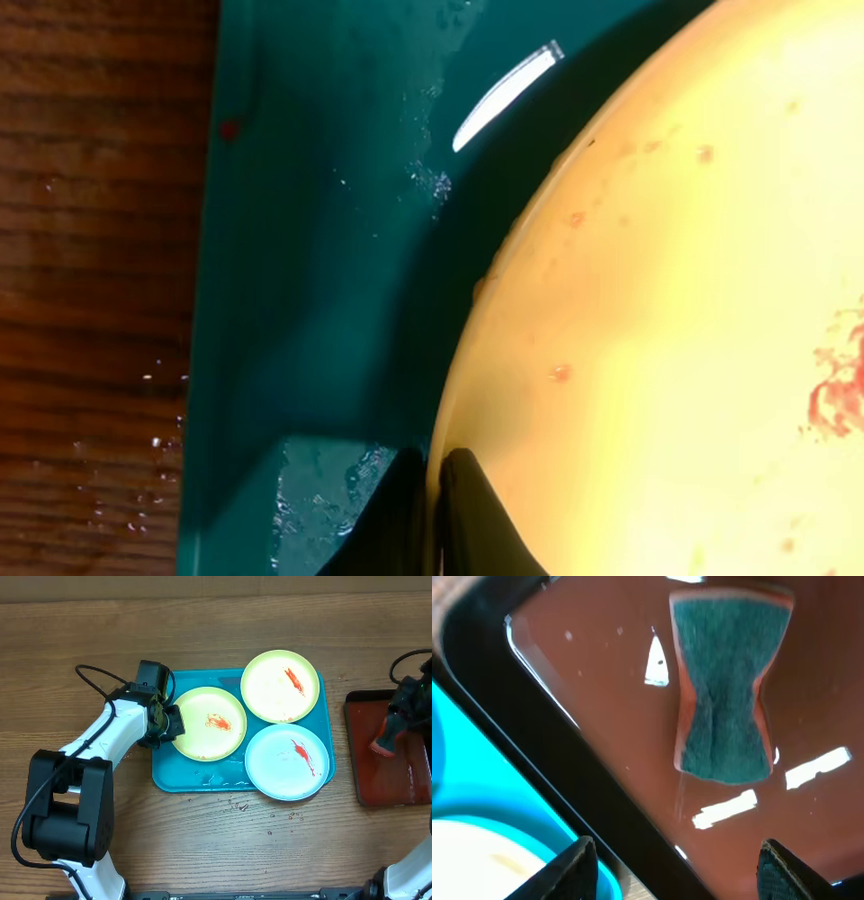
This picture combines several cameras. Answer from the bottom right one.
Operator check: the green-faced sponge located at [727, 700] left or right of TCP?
right

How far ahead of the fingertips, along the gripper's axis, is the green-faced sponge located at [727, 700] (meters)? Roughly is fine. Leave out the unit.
0.08

